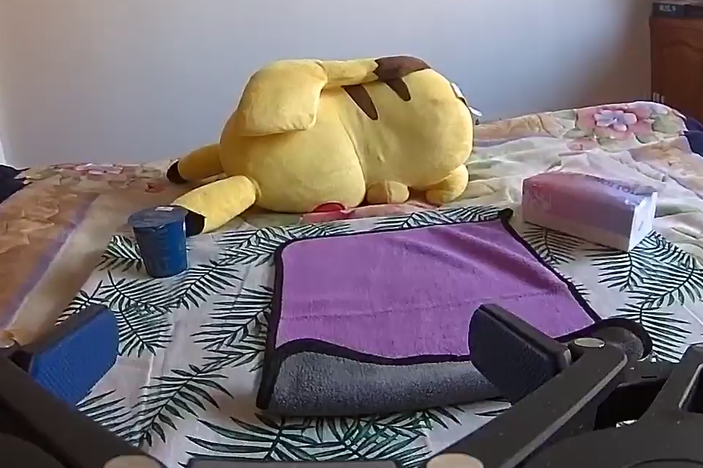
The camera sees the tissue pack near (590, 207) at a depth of 55.9cm.
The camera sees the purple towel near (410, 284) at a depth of 52.3cm.
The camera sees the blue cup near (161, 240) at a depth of 58.0cm.
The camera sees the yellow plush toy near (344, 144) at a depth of 78.8cm.
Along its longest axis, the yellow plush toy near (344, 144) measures 38.1cm.
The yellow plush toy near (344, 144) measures 21.6cm across.
